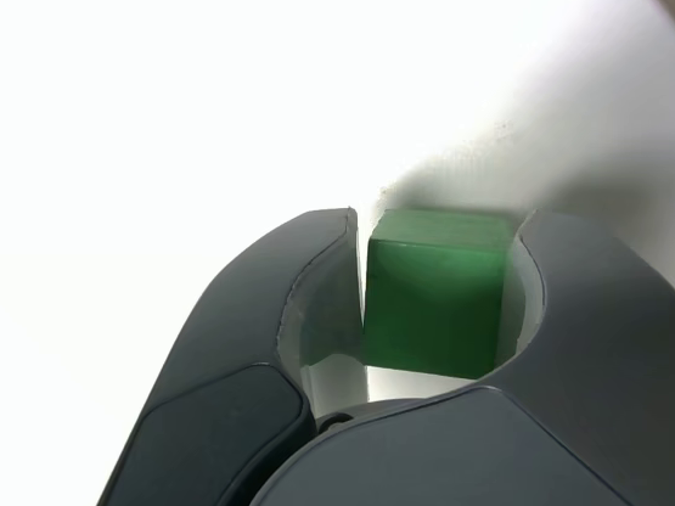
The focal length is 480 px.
The surface at 264,172 appears at a camera distance of 192 mm.
Seen from the camera, the surface at 568,183 lies at a depth of 168 mm.
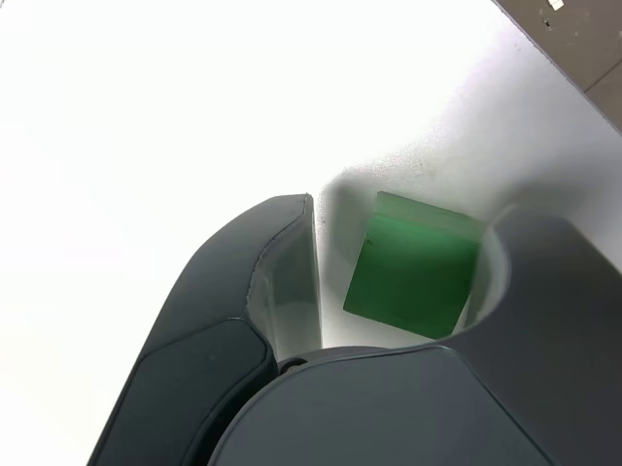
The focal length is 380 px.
The green cube near 413,265 appears at a camera distance of 127 mm.
Seen from the camera, the surface at 474,256 lies at a depth of 122 mm.
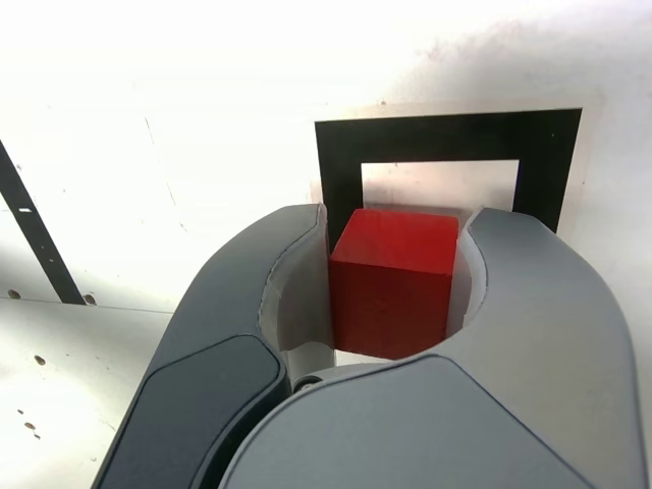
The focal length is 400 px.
The cube near 392,283 appears at a camera distance of 122 mm.
Seen from the camera, the surface at 548,31 lies at a depth of 129 mm.
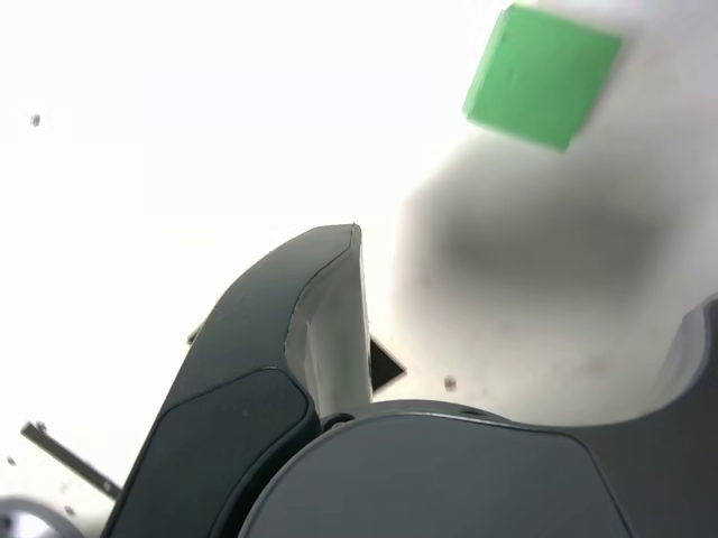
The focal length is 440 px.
The green cube near 541,77 appears at a camera distance of 159 mm.
Seen from the camera, the surface at 360,98 lies at a depth of 207 mm.
